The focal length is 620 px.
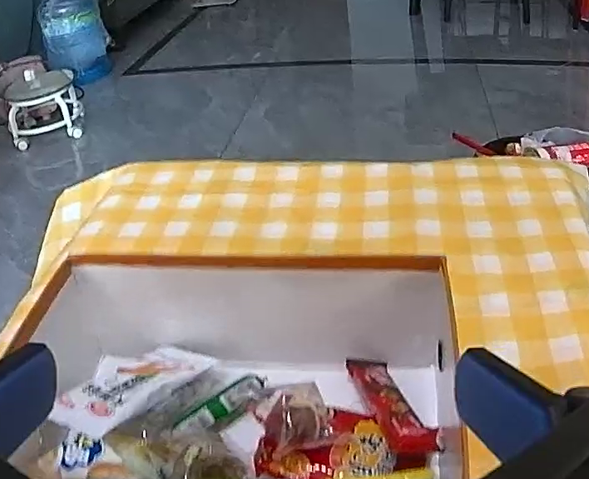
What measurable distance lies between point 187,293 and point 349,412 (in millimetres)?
153

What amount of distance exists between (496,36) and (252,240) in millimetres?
2248

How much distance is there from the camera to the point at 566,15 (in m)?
2.73

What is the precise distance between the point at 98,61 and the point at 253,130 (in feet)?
3.13

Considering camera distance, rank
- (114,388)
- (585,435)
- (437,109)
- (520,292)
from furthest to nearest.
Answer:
1. (437,109)
2. (520,292)
3. (114,388)
4. (585,435)

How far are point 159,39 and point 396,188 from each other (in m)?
2.44

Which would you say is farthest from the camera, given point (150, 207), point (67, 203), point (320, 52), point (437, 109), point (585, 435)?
point (320, 52)

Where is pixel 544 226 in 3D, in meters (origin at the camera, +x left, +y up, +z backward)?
(-0.272, 0.012, -0.642)

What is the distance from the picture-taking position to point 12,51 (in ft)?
7.88

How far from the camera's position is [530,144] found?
108.4 centimetres

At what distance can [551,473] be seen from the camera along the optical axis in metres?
0.07

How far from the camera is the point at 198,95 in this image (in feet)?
7.21

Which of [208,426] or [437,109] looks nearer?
[208,426]

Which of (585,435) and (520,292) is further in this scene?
(520,292)

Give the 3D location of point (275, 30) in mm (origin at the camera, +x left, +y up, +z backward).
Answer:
(82, 980, -2828)

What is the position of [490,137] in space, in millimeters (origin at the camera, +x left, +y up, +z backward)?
(-573, 290, -1745)

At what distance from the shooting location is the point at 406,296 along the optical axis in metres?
0.45

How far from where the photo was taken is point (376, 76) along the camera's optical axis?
7.254ft

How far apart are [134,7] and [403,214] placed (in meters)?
2.63

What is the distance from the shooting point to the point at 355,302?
461 mm

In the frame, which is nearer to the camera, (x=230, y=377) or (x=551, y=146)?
(x=230, y=377)

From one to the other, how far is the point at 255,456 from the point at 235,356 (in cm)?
11.3

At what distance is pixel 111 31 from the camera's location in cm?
265.4
